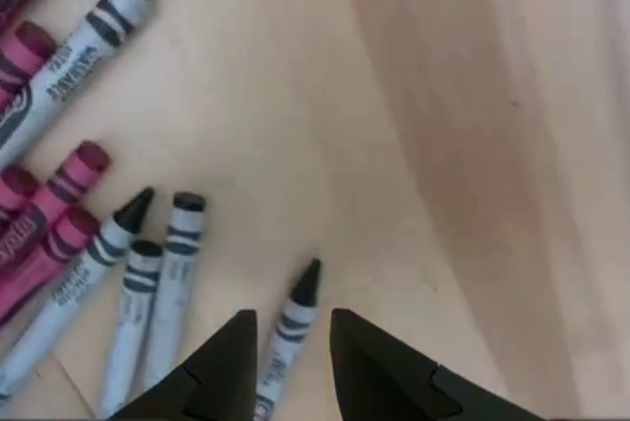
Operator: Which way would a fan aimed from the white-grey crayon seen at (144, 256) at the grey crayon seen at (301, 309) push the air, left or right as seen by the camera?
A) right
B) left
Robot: A
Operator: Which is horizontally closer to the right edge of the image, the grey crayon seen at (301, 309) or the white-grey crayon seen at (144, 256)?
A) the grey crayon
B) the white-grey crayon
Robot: A
